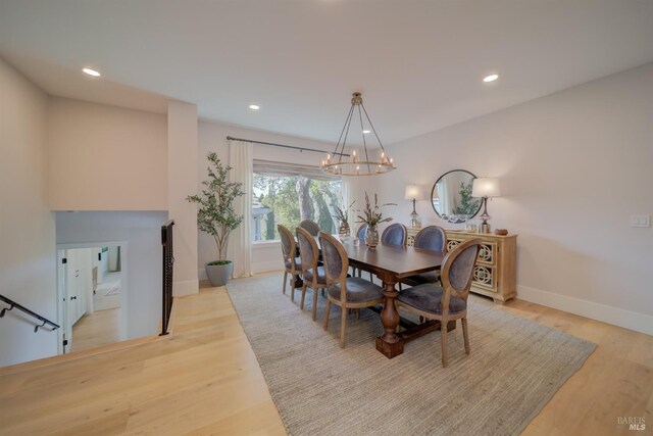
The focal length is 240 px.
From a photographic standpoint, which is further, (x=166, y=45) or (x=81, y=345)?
(x=81, y=345)

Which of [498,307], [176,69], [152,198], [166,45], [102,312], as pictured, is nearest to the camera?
[166,45]

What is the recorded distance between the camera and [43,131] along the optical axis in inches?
119

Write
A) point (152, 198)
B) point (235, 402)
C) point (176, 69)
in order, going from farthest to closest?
1. point (152, 198)
2. point (176, 69)
3. point (235, 402)

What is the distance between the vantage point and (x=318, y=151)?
5012 millimetres

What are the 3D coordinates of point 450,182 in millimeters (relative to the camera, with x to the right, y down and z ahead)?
(2136, -615, 4055)

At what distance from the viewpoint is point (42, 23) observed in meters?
1.83

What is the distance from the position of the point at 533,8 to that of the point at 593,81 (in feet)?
5.87

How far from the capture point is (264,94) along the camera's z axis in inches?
118

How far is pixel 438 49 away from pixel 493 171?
219 cm

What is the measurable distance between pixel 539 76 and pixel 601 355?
2737mm

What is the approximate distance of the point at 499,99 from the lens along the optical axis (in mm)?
3086

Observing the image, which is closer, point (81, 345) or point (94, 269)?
point (81, 345)

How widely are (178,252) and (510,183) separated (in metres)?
4.77

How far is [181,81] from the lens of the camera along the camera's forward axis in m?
2.71

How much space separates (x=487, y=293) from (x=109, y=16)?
4.80m

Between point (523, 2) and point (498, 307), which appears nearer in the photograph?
point (523, 2)

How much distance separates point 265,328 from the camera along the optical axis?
2.42m

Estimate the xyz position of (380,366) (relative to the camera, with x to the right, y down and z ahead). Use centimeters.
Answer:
(42, 116, 184)

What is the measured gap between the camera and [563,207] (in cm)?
286

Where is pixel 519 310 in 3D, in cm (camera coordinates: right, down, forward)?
(234, 113, 285)

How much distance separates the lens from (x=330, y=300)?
227cm

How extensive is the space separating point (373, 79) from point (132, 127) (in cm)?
362
